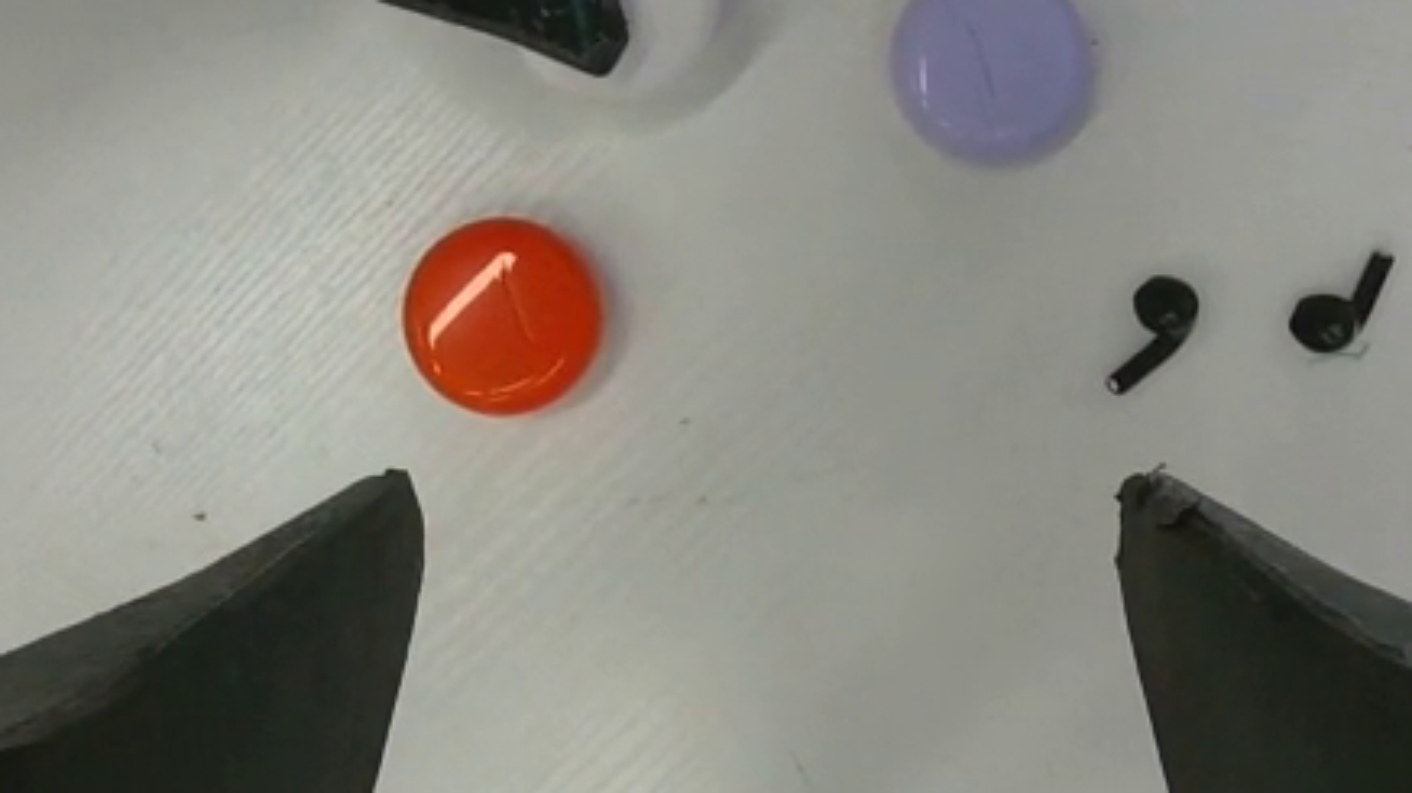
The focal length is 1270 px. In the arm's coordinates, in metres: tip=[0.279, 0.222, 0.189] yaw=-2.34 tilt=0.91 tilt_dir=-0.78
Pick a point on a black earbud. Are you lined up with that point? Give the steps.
Black earbud: at (1167, 305)
Spot straight below the gripper: (763, 434)
Gap right in the image: about 0.102 m
Gap up in the image: about 0.033 m
Image right, in the arm's axes = (cos(yaw), sin(yaw)) = (cos(-2.34), sin(-2.34)) = (-0.696, -0.718)
Image up, in the arm's axes = (-sin(yaw), cos(yaw)) = (0.718, -0.696)
Move = gap right * image right + gap up * image up = 0.102 * (-0.696, -0.718) + 0.033 * (0.718, -0.696) = (-0.047, -0.096) m
Target = tip + move = (0.279, 0.222) + (-0.047, -0.096) = (0.232, 0.126) m
Length of the move = sqrt((-0.047)^2 + (-0.096)^2) = 0.107 m
Lined up (within 0.02 m)? 0.107 >= 0.02, so no
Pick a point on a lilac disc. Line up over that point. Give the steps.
Lilac disc: at (989, 46)
Spot straight below the gripper: (763, 434)
Gap right in the image: about 0.054 m
Gap up in the image: about 0.095 m
Image right, in the arm's axes = (cos(yaw), sin(yaw)) = (cos(-2.34), sin(-2.34)) = (-0.696, -0.718)
Image up, in the arm's axes = (-sin(yaw), cos(yaw)) = (0.718, -0.696)
Move = gap right * image right + gap up * image up = 0.054 * (-0.696, -0.718) + 0.095 * (0.718, -0.696) = (0.031, -0.105) m
Target = tip + move = (0.279, 0.222) + (0.031, -0.105) = (0.310, 0.117) m
Length of the move = sqrt(0.031^2 + (-0.105)^2) = 0.109 m
Lined up to begin with (within 0.02 m)? 0.109 >= 0.02, so no
